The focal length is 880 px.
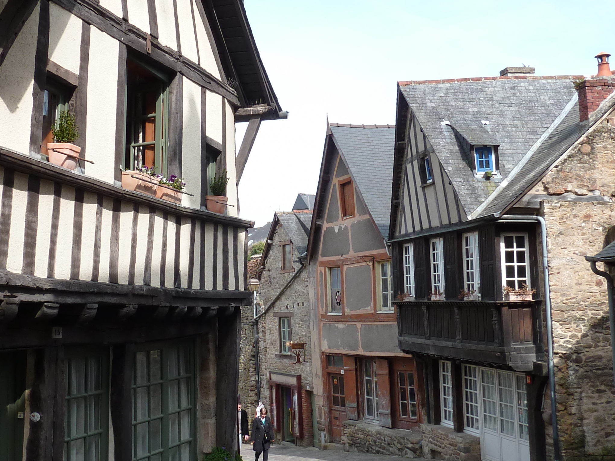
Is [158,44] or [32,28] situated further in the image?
[158,44]

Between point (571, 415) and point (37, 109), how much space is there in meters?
10.5

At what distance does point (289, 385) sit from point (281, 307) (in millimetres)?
1989

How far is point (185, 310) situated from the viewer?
797cm

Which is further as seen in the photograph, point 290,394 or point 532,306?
point 290,394

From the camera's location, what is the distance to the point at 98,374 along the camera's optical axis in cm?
729

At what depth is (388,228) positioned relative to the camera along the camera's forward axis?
1865cm

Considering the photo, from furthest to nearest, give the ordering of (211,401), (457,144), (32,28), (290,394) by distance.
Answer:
(290,394), (457,144), (211,401), (32,28)

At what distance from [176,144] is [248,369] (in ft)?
57.3

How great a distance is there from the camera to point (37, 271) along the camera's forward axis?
5.70m

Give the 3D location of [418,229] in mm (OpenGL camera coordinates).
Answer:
(2096, 21, -16856)

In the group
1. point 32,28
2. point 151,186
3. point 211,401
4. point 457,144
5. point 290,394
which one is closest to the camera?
point 32,28

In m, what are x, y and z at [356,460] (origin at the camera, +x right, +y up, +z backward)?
(0.92, -4.45, -17.24)

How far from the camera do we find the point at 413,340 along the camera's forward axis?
16.7 m

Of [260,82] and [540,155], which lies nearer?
[260,82]

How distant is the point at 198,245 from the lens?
8208 mm

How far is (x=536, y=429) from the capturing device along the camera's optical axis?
1401 centimetres

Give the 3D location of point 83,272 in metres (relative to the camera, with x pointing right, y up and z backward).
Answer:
(-1.61, -0.30, -6.23)

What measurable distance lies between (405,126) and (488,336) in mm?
4891

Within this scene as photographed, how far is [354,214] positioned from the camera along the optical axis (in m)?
19.8

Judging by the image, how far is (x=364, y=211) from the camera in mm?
19294

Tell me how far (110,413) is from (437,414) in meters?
10.8

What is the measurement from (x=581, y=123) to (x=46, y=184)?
11207 millimetres
